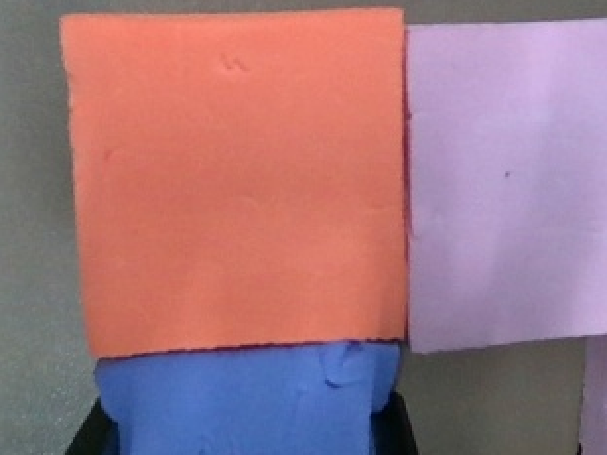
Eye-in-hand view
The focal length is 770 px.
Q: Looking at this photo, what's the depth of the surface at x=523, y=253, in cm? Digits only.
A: 15
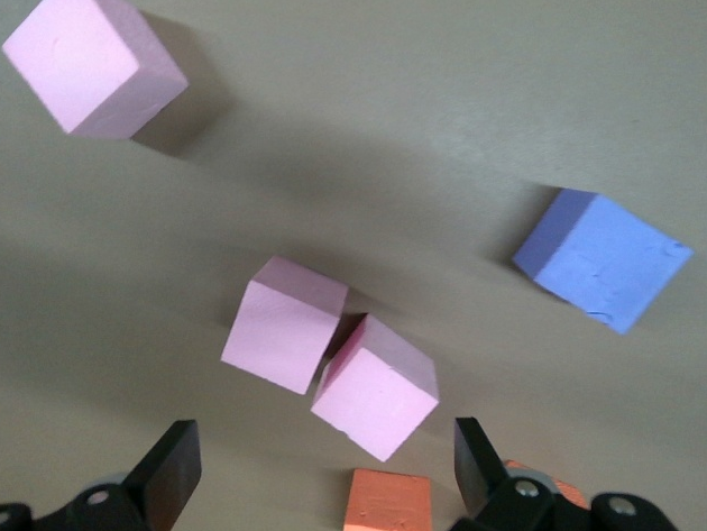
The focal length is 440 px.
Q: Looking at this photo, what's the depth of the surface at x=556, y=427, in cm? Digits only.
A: 33
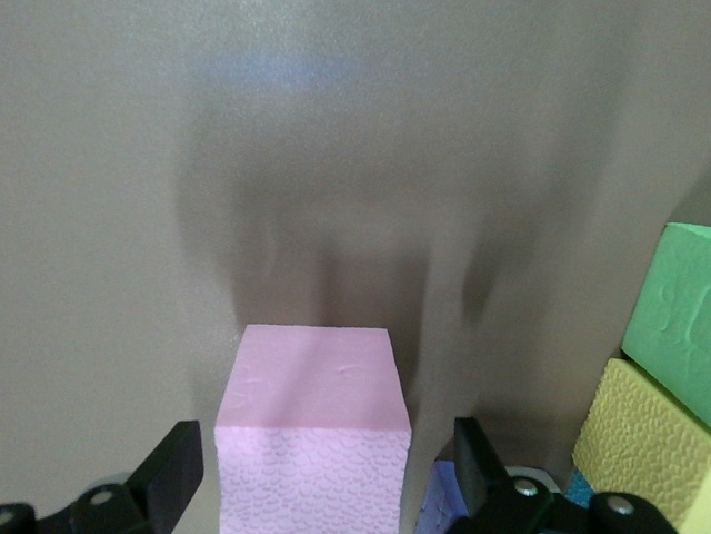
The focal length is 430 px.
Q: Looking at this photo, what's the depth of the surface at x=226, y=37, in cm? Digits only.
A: 14
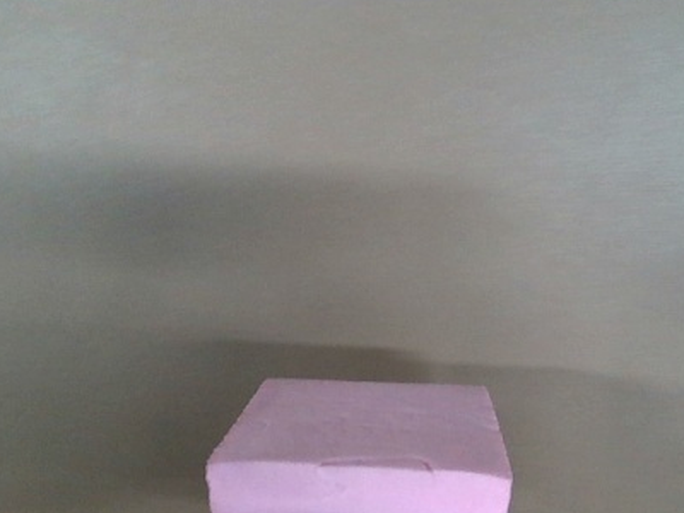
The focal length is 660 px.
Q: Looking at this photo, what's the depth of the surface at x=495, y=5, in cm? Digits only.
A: 22
